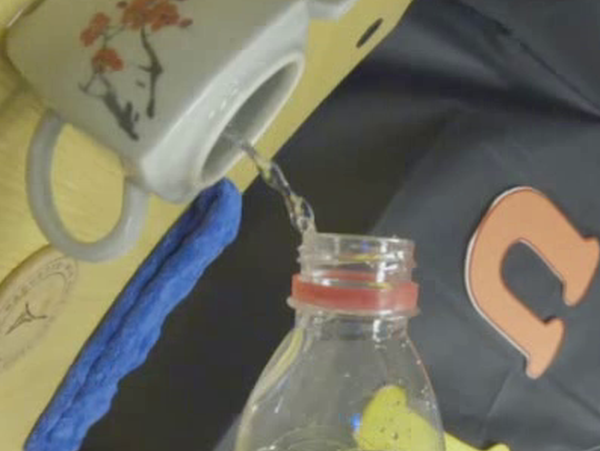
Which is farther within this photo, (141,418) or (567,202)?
(567,202)

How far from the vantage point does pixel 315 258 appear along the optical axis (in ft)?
0.403

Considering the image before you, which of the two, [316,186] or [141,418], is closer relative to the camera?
[141,418]

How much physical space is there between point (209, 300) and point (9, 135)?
57.6cm

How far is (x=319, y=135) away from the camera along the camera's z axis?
0.797 meters

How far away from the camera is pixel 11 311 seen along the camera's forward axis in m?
0.219

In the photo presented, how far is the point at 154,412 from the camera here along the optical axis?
62.2cm

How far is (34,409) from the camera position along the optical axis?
339mm

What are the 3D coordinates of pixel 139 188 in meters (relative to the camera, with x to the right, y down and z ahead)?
(-0.048, -0.015, 0.147)

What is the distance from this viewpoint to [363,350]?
0.383 ft

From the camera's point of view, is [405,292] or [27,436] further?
[27,436]

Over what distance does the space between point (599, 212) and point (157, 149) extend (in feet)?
3.377

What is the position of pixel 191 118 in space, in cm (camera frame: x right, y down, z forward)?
(-2.8, -3.2, 12.5)

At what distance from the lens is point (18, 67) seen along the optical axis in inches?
4.76

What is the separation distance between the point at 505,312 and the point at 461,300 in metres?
0.095

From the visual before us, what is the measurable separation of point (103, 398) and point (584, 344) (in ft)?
2.901

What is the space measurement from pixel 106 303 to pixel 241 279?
1.170 feet

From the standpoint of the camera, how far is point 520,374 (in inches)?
31.43

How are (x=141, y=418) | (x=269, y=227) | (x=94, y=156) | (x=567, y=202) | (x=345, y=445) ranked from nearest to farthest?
1. (x=345, y=445)
2. (x=94, y=156)
3. (x=141, y=418)
4. (x=269, y=227)
5. (x=567, y=202)

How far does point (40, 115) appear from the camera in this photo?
0.160 metres

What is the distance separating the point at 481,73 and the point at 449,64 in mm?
65

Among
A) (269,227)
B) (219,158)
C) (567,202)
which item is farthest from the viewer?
(567,202)

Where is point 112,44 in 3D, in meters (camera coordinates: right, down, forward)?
(-0.050, -0.057, 0.120)
